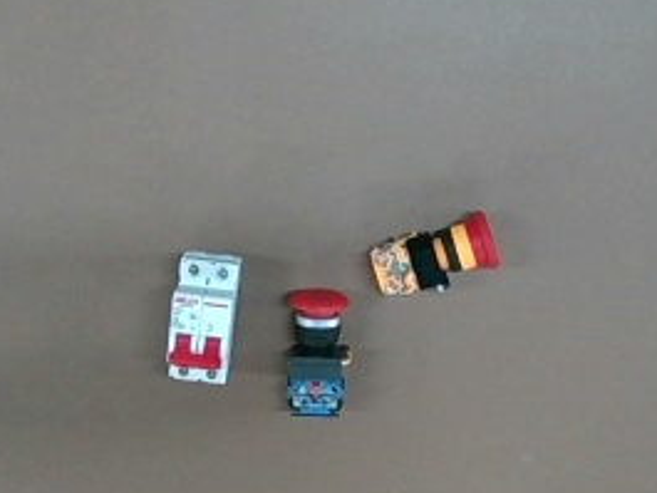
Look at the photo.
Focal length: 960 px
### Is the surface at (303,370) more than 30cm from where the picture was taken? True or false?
true

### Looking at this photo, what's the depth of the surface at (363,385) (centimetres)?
64cm

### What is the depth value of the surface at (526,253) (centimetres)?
62cm

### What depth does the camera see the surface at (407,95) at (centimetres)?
61cm

